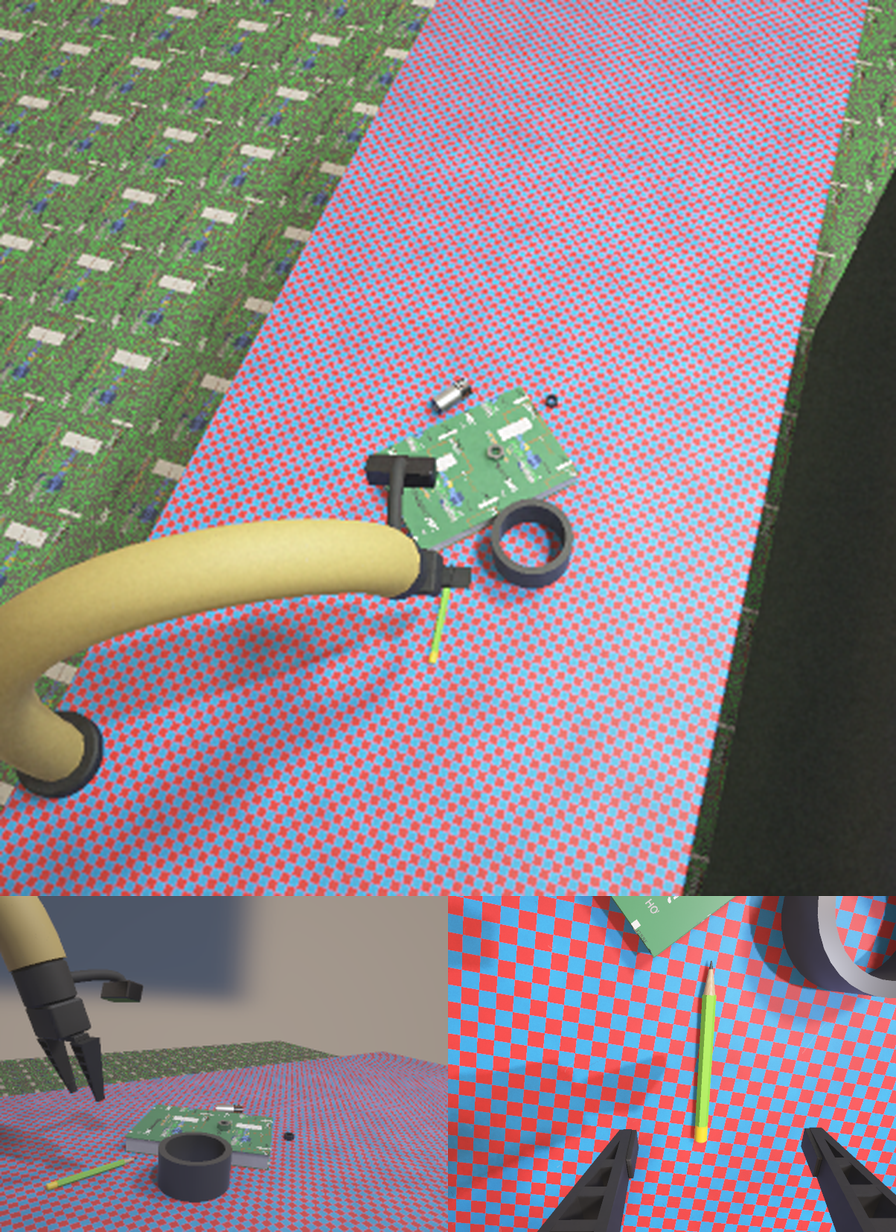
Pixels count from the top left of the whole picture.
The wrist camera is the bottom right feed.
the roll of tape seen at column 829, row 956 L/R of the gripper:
Right.
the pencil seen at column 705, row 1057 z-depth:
0.22 m.
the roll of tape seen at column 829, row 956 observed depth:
0.17 m.
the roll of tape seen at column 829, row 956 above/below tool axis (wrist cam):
Up: 0.05 m.
